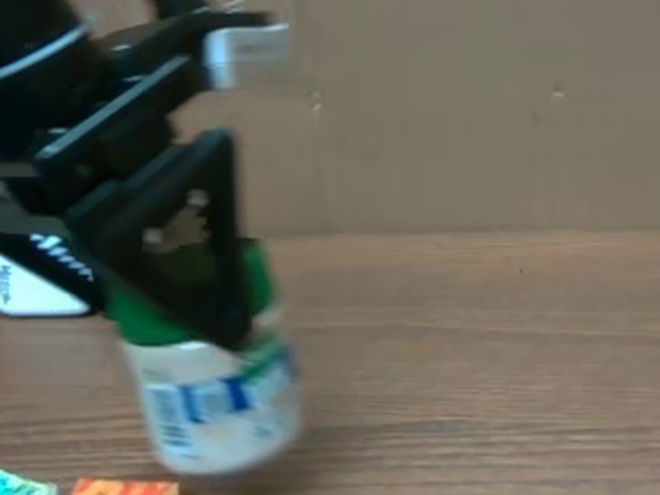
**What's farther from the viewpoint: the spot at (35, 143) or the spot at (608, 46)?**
spot at (608, 46)

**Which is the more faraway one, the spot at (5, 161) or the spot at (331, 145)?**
spot at (331, 145)

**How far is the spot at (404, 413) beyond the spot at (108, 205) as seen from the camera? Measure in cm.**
18.9

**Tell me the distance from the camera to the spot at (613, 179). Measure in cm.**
58.6

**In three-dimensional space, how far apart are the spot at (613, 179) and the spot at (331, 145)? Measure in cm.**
23.1

